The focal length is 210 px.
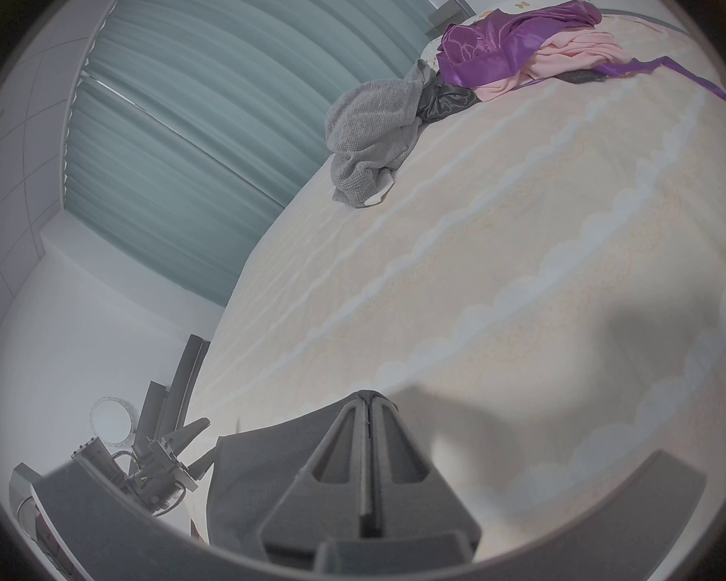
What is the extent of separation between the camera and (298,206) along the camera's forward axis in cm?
75.7

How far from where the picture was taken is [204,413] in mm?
433

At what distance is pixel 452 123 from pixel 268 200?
1565 mm

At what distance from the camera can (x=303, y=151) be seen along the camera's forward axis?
1.23 metres

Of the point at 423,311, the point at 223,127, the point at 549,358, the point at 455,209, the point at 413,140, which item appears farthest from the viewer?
the point at 223,127

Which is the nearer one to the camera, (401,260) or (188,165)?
(401,260)

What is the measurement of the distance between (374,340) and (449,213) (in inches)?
4.41

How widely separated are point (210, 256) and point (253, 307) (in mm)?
1847

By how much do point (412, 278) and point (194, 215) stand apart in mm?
2070

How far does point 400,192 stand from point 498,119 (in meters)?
0.14

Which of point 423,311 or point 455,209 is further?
point 455,209

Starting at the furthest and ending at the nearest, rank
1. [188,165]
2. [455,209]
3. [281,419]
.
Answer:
1. [188,165]
2. [281,419]
3. [455,209]

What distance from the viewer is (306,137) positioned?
116.6 cm

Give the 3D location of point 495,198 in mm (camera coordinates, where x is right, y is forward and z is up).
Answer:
(92, 124, 64)

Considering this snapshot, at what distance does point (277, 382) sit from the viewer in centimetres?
21.4

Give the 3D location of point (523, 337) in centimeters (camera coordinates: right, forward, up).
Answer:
(7.2, 7.9, -2.1)

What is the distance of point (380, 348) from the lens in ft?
0.45

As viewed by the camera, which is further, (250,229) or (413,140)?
(250,229)

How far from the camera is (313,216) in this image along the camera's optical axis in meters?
0.47

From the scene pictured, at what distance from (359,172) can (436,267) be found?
16.5 cm

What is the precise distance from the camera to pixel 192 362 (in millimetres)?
1774

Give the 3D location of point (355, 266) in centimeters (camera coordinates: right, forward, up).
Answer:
(-0.7, 21.1, 2.4)

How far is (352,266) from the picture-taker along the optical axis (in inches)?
8.53
